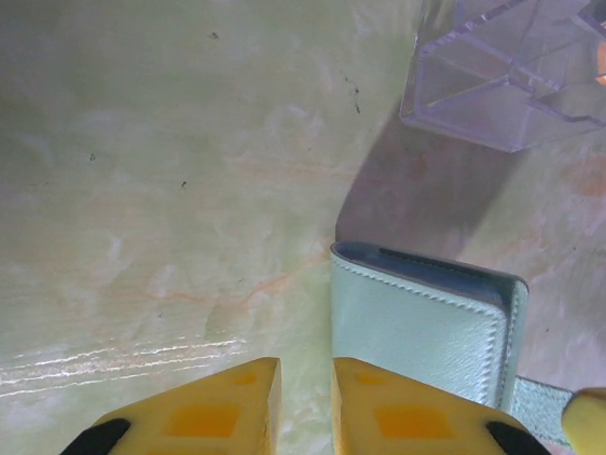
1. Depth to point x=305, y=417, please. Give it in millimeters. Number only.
202
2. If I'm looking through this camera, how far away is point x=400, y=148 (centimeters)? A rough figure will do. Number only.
19
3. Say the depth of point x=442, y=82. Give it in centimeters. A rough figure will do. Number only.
20
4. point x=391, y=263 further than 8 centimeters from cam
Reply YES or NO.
YES
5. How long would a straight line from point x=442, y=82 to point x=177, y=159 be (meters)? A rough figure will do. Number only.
0.13
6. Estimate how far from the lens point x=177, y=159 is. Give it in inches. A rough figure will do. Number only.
5
